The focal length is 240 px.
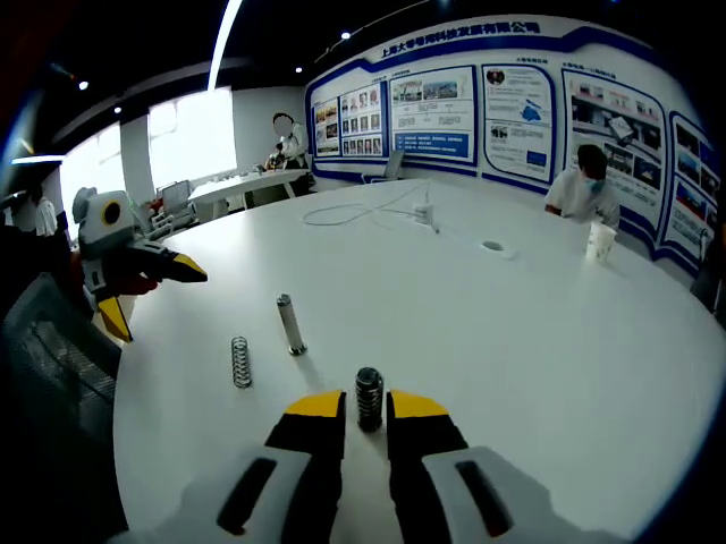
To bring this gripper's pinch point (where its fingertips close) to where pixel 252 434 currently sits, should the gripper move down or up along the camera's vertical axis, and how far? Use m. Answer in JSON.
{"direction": "down", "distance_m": 0.048}

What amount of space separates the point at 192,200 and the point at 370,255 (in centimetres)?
203.8

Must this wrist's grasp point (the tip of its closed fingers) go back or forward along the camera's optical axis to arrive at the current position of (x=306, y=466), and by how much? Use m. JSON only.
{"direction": "back", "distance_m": 0.078}

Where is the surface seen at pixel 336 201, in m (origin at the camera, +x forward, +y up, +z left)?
(0.719, 0.248, 0.098)

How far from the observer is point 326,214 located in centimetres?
58.1

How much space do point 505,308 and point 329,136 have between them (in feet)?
14.178

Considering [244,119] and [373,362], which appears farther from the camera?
[244,119]

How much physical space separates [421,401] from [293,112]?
5.284 meters

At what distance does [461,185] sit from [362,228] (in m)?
2.125

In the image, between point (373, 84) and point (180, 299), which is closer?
point (180, 299)

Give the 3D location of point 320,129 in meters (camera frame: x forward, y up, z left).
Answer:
(3.741, 2.793, 0.875)

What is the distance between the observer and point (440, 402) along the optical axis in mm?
153

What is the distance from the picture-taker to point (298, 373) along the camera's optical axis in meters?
0.181

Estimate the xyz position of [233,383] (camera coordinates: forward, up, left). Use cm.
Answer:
(16.6, -8.9, 11.5)

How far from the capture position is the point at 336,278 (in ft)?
1.021

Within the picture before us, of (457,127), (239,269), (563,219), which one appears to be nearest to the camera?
(239,269)

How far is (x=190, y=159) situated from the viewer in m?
2.991

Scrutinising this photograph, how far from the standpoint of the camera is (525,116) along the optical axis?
129.6 centimetres

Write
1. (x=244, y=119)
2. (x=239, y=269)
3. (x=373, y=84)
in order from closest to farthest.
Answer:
(x=239, y=269), (x=373, y=84), (x=244, y=119)

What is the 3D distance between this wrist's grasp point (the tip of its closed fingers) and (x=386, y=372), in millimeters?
59

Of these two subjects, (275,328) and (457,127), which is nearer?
(275,328)

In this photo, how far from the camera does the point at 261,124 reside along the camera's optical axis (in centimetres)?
354.7

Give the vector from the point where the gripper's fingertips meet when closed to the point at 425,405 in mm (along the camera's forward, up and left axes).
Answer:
(-39, 10, -20)

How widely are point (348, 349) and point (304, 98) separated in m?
5.381

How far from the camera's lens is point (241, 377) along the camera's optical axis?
16.7cm

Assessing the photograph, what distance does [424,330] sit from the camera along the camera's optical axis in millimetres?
222

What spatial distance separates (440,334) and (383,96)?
10.548 feet
